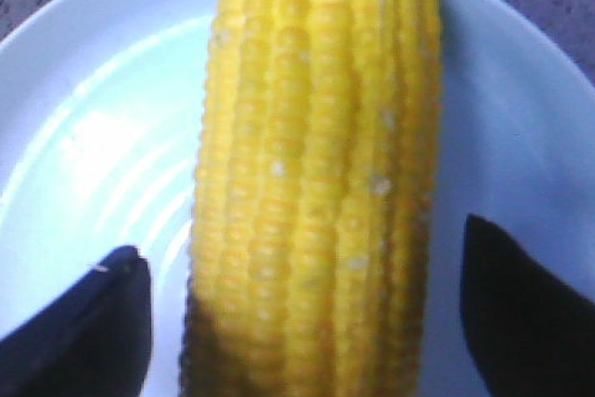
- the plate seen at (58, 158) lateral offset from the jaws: left by 2.7 inches
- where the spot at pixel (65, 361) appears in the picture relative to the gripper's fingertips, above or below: below
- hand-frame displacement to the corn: right by 0.0 inches, up by 1.0 inches, forward by 0.1 inches
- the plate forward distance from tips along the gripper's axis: 2.1 inches
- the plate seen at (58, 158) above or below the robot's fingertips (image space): above
